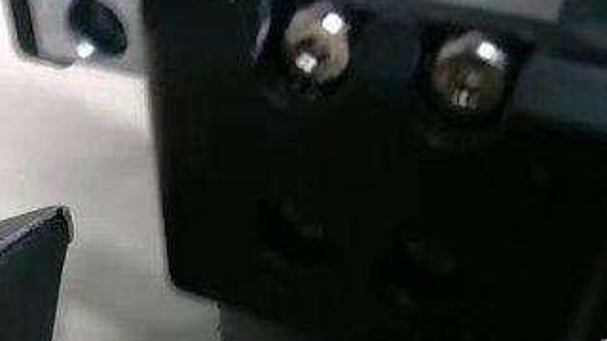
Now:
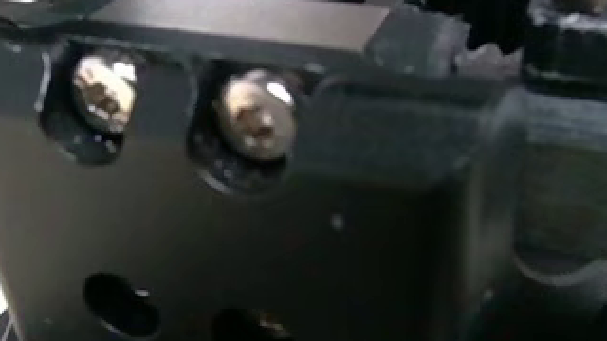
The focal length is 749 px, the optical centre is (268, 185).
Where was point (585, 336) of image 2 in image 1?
on the gripper
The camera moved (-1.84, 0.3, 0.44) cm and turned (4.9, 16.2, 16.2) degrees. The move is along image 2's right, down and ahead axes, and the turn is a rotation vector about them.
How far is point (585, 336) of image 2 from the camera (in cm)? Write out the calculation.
In image 1: it moves with the camera, so can't triangulate
Estimated depth ≈ 6.8 cm
